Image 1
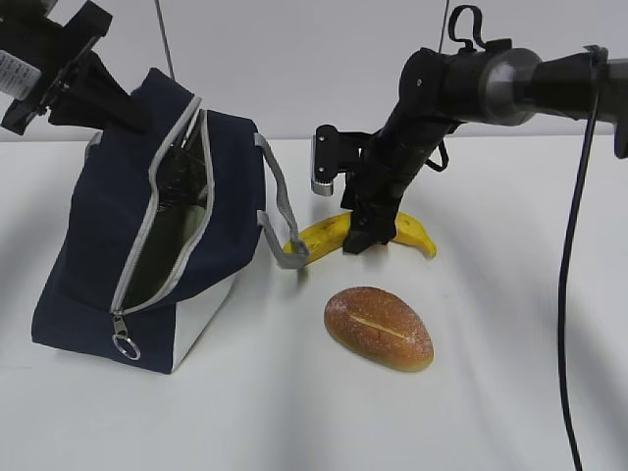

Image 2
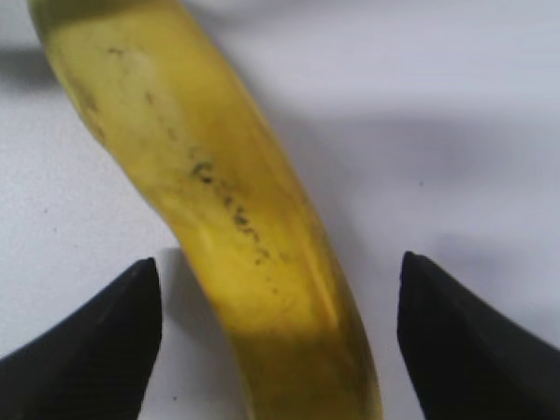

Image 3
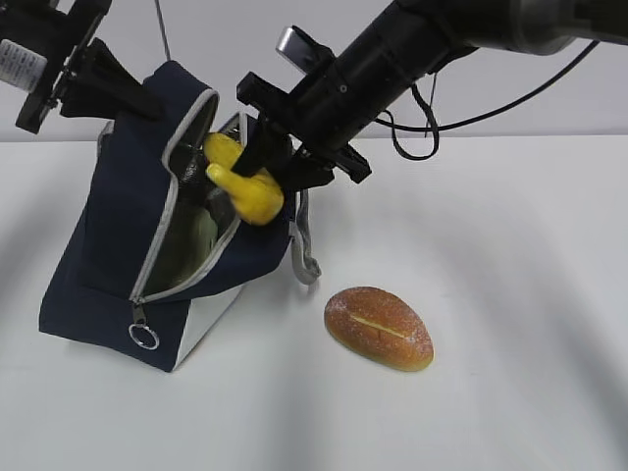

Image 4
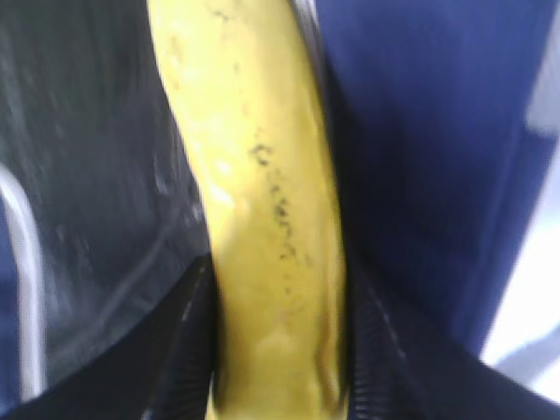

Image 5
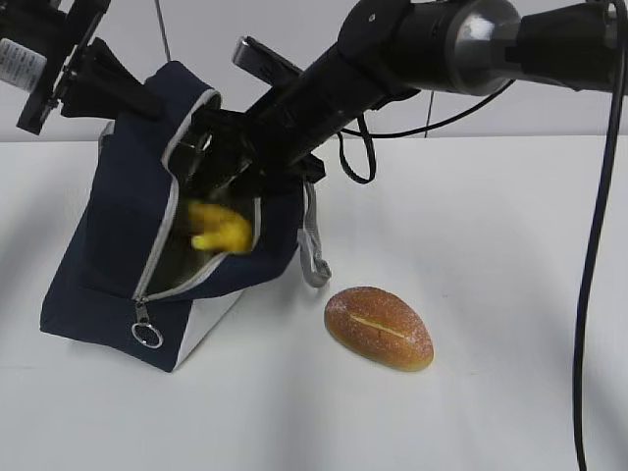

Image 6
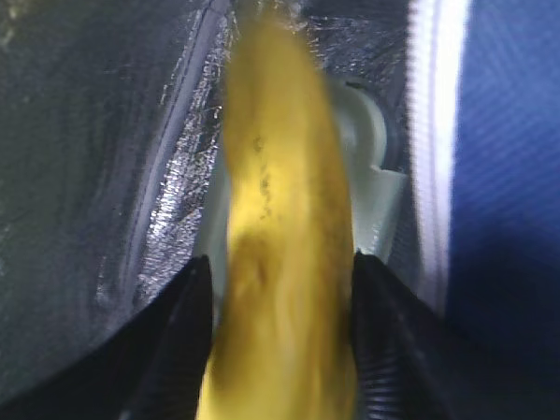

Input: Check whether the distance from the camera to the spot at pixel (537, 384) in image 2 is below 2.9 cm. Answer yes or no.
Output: No.
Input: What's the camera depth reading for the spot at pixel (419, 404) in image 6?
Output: Roughly 7 cm.
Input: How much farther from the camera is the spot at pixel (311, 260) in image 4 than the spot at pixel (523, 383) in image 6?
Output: 3 cm.
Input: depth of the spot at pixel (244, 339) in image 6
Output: Roughly 10 cm.
